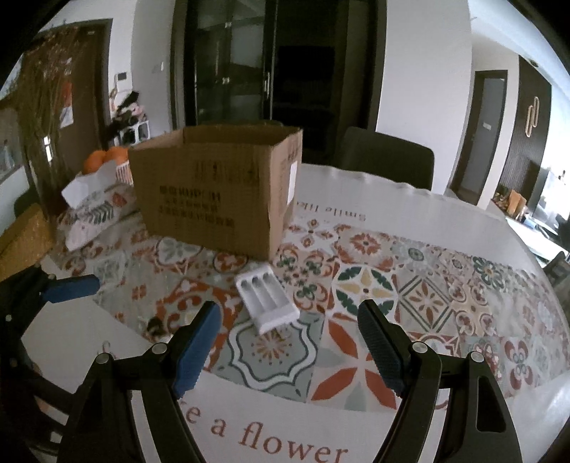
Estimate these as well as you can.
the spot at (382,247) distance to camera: 32.7 centimeters
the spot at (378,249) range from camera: 32.1 centimeters
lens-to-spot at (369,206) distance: 43.1 centimeters
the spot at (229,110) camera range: 140.4 centimeters
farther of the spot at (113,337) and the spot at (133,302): The spot at (133,302)
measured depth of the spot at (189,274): 26.5 centimeters
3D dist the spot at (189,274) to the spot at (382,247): 28.7 centimeters
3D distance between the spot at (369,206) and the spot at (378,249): 14.4 centimeters
